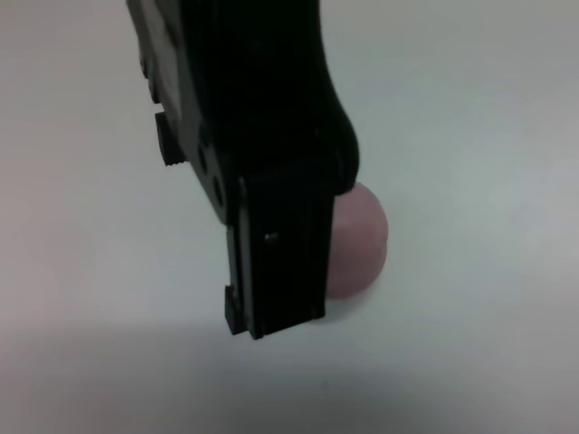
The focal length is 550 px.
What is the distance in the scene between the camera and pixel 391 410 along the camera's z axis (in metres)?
0.333

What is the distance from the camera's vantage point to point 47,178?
383 millimetres

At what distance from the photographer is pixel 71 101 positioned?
0.389 meters

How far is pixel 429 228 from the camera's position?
34.5 centimetres

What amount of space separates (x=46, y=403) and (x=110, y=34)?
253mm

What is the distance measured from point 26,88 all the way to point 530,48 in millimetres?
341

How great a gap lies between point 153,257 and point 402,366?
0.173 metres

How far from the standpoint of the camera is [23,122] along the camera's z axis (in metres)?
0.392

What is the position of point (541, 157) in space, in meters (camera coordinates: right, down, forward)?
(0.154, -0.040, 0.342)

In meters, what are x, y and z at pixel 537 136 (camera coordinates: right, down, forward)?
(0.153, -0.054, 0.344)

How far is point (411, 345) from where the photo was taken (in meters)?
0.337

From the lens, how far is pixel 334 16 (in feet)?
1.216

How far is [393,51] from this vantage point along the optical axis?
363mm

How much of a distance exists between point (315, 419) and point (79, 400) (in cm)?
15.2
